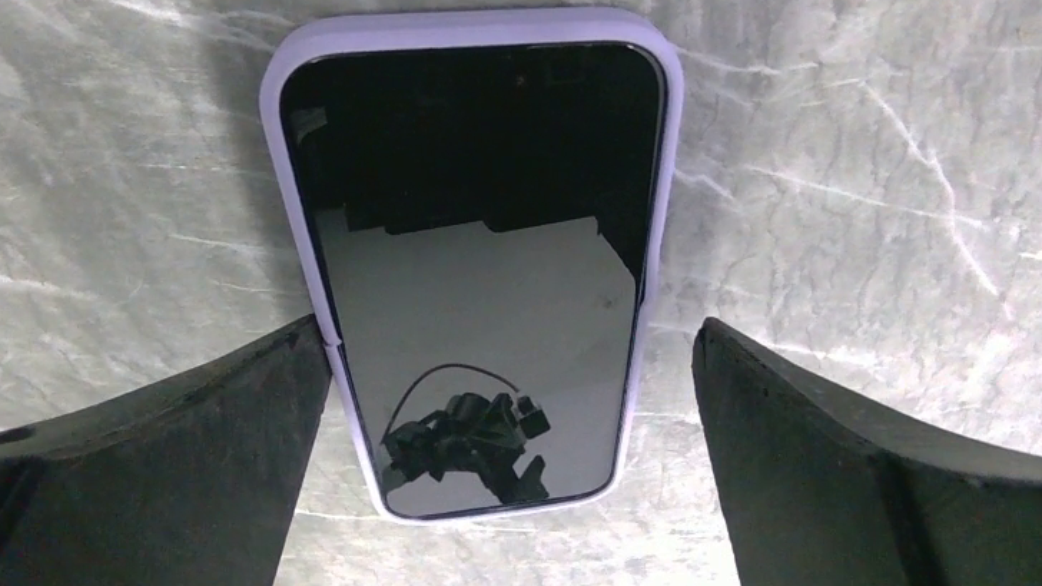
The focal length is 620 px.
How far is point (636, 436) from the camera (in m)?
0.20
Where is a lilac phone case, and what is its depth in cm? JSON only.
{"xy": [570, 25], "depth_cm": 10.7}
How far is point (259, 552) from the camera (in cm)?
11.0
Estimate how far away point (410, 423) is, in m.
0.17
